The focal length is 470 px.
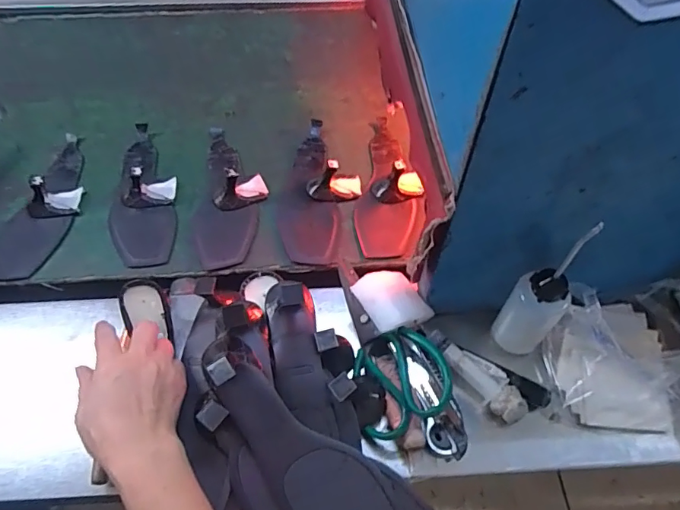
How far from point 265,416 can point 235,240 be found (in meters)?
0.24

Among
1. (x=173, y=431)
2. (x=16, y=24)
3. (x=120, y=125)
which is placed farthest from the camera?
(x=16, y=24)

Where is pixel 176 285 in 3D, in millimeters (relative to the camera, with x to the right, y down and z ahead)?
(-191, 36, 552)

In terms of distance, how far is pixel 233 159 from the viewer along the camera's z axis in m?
0.65

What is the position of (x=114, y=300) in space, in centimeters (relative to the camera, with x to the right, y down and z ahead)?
(-24.8, 5.0, 52.1)

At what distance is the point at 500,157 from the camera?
1.047 ft

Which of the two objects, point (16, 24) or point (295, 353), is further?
point (16, 24)

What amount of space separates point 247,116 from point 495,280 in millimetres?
446

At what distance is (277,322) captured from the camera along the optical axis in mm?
441

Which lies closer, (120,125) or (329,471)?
(329,471)

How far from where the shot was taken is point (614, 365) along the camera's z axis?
44.4 centimetres

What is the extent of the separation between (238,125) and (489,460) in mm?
543

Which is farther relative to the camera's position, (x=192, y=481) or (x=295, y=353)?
(x=295, y=353)

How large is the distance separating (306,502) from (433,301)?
0.22m

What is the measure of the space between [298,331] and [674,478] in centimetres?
116.5

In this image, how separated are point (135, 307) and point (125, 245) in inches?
5.74

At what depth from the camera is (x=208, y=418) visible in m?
0.38

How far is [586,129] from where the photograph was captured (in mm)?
303

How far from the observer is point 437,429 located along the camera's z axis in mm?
419

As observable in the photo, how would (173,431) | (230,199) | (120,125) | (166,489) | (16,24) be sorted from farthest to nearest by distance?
1. (16,24)
2. (120,125)
3. (230,199)
4. (173,431)
5. (166,489)

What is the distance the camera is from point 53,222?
59.3cm

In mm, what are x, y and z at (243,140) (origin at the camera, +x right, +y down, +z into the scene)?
(-136, -160, 670)

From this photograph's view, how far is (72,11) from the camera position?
86.9cm
